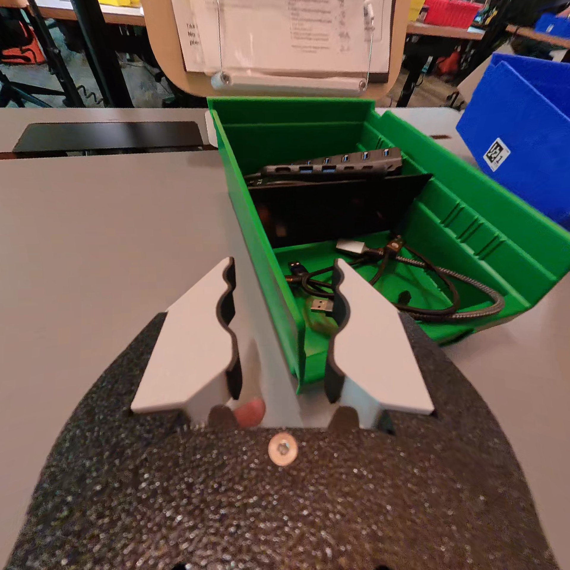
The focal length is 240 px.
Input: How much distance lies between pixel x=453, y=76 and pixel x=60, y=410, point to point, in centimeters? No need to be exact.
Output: 625 centimeters
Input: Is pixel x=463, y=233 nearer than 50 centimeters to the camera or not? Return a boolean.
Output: True
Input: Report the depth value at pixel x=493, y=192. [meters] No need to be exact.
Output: 0.20 meters
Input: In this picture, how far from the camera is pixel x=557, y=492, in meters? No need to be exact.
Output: 0.16 meters
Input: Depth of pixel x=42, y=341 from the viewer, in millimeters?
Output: 187 millimeters
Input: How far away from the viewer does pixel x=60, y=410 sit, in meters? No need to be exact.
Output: 0.16 meters
